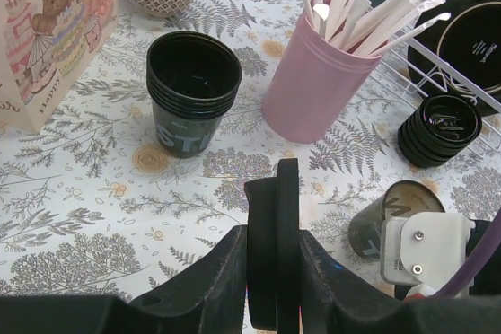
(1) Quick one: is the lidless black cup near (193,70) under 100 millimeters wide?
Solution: Yes.
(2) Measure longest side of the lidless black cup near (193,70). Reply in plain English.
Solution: close to 132 millimeters
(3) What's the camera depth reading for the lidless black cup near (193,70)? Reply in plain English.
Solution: It's roughly 378 millimeters from the lens.
